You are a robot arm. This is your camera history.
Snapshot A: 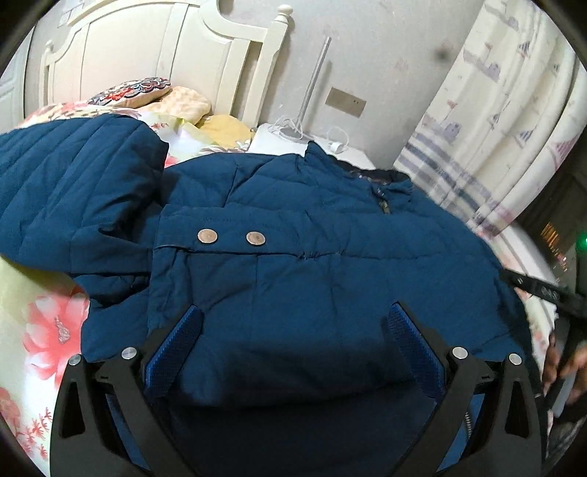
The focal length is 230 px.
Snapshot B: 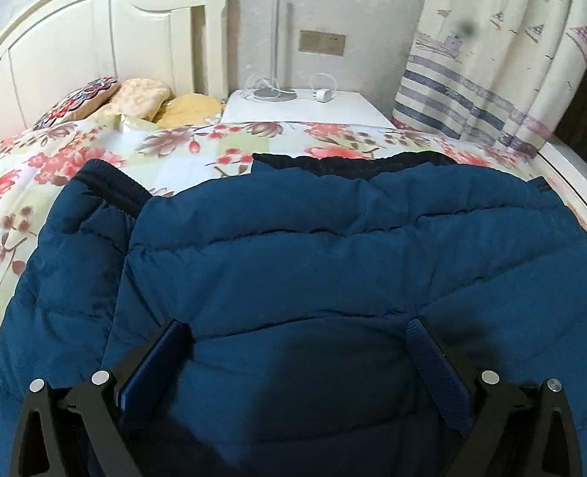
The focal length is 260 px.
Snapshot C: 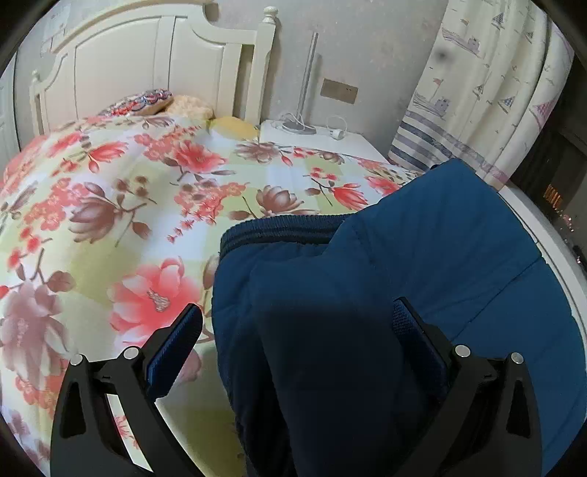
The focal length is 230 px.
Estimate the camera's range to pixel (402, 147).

Pixel (402, 147) sits about 32.6 inches away.

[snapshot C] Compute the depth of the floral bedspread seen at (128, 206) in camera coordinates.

Estimated at 6.7 inches.

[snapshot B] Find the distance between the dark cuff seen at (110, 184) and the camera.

I'd say 5.2 inches.

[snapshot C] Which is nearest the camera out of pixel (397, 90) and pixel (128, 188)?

The nearer one is pixel (128, 188).

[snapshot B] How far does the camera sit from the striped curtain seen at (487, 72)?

I'd estimate 18.1 inches.

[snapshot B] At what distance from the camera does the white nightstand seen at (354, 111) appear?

31.3 inches from the camera.

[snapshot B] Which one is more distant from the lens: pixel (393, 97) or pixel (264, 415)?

It's pixel (393, 97).

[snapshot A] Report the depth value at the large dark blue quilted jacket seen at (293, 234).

Roughly 6.6 inches from the viewpoint.

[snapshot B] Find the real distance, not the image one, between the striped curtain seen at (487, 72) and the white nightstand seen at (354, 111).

Estimated: 18.2 inches.

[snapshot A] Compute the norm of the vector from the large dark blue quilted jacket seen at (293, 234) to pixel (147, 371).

Just about 5.2 inches.

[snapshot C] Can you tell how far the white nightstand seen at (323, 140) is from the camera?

Estimated at 34.3 inches.

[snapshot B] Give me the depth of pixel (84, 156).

The camera is 9.4 inches from pixel (84, 156).

